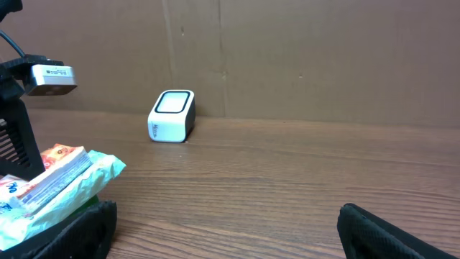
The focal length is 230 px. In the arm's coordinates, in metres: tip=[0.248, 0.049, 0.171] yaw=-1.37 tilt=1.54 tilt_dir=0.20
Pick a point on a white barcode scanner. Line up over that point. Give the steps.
White barcode scanner: at (171, 117)
Where the gripper would land: below the picture
Error right in the picture ≈ -0.131 m
Error up in the picture ≈ 0.398 m
Picture right, in the arm's axes = (cos(yaw), sin(yaw)) = (cos(-1.37), sin(-1.37)) = (0.199, -0.980)
Picture up, in the arm's axes = (-sin(yaw), cos(yaw)) = (0.980, 0.199)
Move = error right × picture right + error up × picture up = -0.131 × (0.199, -0.980) + 0.398 × (0.980, 0.199) = (0.364, 0.208) m
Target = tip + move = (0.248, 0.049) + (0.364, 0.208) = (0.612, 0.257) m
Distance to move = √(0.364² + 0.208²) = 0.419 m
Lined up to begin with (within 0.02 m)? 0.419 ≥ 0.02, so no
